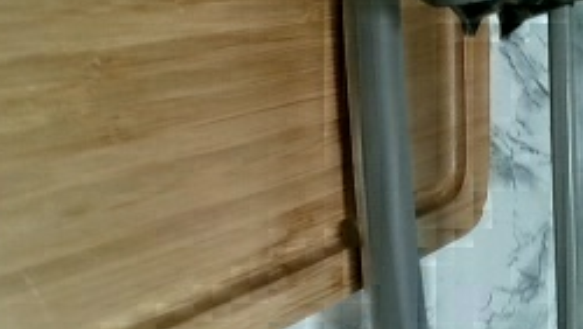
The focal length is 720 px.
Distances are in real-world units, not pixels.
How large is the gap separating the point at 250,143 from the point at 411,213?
0.053 meters

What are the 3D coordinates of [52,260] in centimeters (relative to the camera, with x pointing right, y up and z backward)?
(-5.2, -2.1, -16.5)

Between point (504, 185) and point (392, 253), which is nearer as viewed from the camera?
point (392, 253)

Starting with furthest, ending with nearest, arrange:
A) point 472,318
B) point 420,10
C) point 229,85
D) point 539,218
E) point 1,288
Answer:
point 539,218 → point 472,318 → point 420,10 → point 229,85 → point 1,288

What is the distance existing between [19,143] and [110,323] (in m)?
0.047

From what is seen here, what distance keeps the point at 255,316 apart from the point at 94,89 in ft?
0.245

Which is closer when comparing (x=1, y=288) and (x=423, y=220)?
(x=1, y=288)

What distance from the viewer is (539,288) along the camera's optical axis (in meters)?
0.327

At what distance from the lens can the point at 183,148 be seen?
0.183m

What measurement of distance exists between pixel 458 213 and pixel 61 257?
5.53 inches

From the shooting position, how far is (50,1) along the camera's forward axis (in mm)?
161

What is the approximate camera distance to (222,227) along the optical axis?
0.628 ft

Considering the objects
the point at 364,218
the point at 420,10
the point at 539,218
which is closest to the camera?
the point at 364,218

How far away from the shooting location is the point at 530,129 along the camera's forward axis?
12.47 inches

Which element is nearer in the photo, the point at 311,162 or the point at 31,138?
the point at 31,138

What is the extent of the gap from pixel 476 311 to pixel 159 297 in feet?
0.531

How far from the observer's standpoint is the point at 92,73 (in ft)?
0.549

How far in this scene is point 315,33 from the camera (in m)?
0.207

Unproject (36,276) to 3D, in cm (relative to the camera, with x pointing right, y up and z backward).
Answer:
(-5.5, -2.4, -16.3)

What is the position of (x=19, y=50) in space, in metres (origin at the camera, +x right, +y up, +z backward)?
(-0.057, 0.024, -0.157)

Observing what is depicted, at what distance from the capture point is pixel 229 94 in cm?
19.0

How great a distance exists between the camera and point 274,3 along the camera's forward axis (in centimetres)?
19.7

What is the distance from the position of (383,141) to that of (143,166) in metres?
0.069
